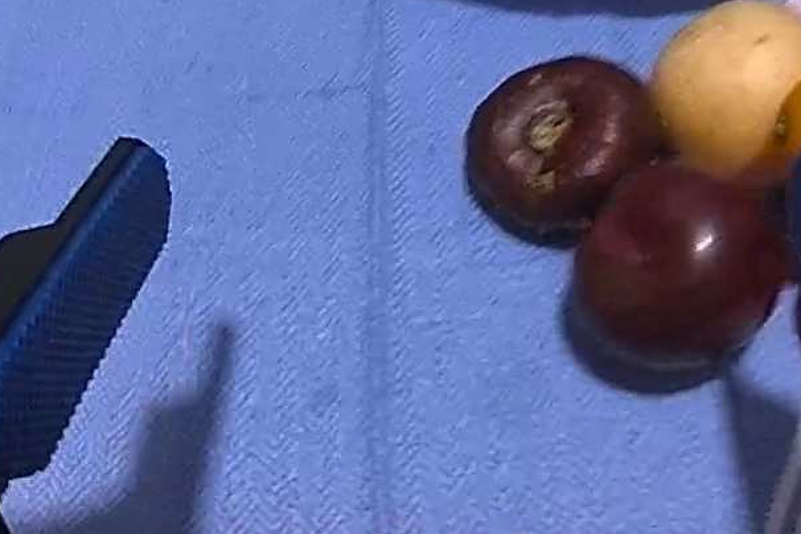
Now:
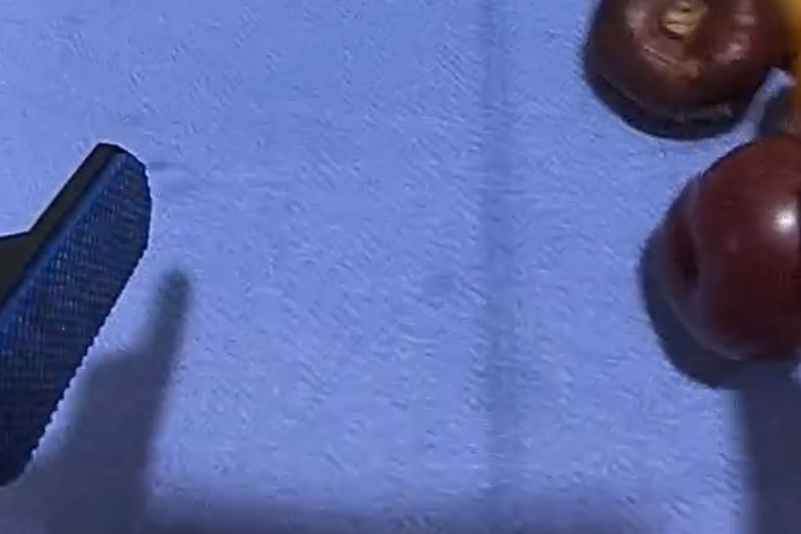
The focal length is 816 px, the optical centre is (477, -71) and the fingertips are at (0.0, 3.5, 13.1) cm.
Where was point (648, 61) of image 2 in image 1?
[515, 176]
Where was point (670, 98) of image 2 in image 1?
[533, 211]
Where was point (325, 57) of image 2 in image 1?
[224, 182]
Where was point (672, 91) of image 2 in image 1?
[533, 205]
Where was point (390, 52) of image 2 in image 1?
[282, 174]
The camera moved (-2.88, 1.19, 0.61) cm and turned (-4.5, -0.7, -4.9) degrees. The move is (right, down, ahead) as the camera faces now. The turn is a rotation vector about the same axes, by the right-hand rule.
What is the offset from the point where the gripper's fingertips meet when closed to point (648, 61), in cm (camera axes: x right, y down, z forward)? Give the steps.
Match in image 1: (515, 176)
Lens distortion: small
Corrected for the turn = (515, 176) rotated by (4.5, 0.7, 4.9) degrees = (506, 110)
Parallax in x = 506 - 648 = -142 px
Pixels from centre = 506 - 477 = 29 px
Depth = (focal length · move right - pixels from centre · move ahead) / parallax = (816 · (-2.88) - 29 · 0.61) / (-142) = (-2350.08 - 17.69) / (-142) = -2367.77 / (-142) = 16.7 cm
Right of the camera = (x - centre x) · depth / focal length = (648 - 477) · 16.7 / 816 = 3.5 cm
Down from the camera = (y - centre y) · depth / focal length = (61 - (-71)) · 16.7 / 816 = 2.7 cm
Offset = (right, down, depth) - fingertips = (3.5, 2.7, 16.7) - (0.0, 3.5, 13.1) = (3.5, -0.8, 3.6) cm
Would closing now pinch that exact spot? no
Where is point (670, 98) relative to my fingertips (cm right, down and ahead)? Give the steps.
Match in image 1: (533, 211)
Lens distortion: small
Corrected for the turn = (533, 211) rotated by (4.5, 0.7, 4.9) degrees = (521, 145)
Parallax in x = 521 - 670 = -149 px
Pixels from centre = 521 - 477 = 44 px
Depth = (focal length · move right - pixels from centre · move ahead) / parallax = (816 · (-2.88) - 44 · 0.61) / (-149) = (-2350.08 - 26.84) / (-149) = -2376.92 / (-149) = 16.0 cm
Right of the camera = (x - centre x) · depth / focal length = (670 - 477) · 16.0 / 816 = 3.8 cm
Down from the camera = (y - centre y) · depth / focal length = (98 - (-71)) · 16.0 / 816 = 3.3 cm
Offset = (right, down, depth) - fingertips = (3.8, 3.3, 16.0) - (0.0, 3.5, 13.1) = (3.8, -0.2, 2.9) cm
Would closing now pinch that exact spot? no
